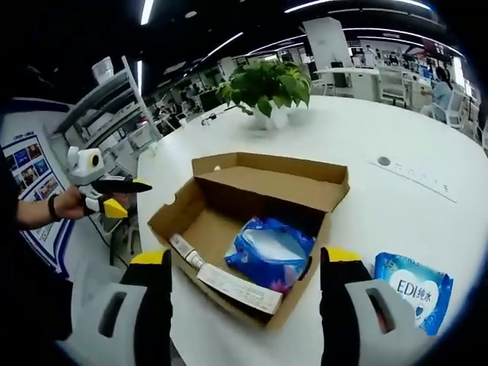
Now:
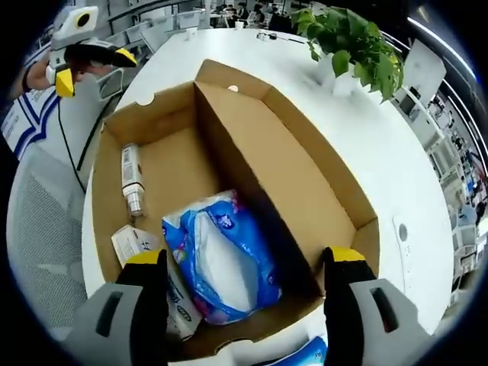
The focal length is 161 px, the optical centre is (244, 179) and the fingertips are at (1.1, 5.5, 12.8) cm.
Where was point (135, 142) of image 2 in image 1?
[176, 232]
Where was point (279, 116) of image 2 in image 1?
[254, 167]
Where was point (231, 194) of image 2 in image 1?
[254, 217]
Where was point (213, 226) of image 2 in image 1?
[255, 231]
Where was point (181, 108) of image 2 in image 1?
[195, 197]
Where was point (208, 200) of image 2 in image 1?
[243, 226]
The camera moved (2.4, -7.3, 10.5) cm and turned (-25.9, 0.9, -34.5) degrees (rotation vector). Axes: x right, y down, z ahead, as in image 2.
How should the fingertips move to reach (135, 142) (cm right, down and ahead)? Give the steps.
In image 1: (176, 232)
Lens distortion: too large to triangulate
Estimated depth ≈ 21.8 cm
Right of the camera ≈ -18.2 cm
Down from the camera ≈ -6.2 cm
Offset = (right, down, depth) − fingertips = (-18.2, -6.2, 21.8) − (1.1, 5.5, 12.8) = (-19.3, -11.7, 9.0) cm
If I closed now, would that point be between the fingertips? no
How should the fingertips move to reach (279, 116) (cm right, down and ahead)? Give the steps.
In image 1: (254, 167)
Lens distortion: too large to triangulate
Estimated depth ≈ 26.5 cm
Right of the camera ≈ 6.2 cm
Down from the camera ≈ -11.3 cm
Offset = (right, down, depth) − fingertips = (6.2, -11.3, 26.5) − (1.1, 5.5, 12.8) = (5.1, -16.8, 13.7) cm
If I closed now, would that point be between the fingertips? no
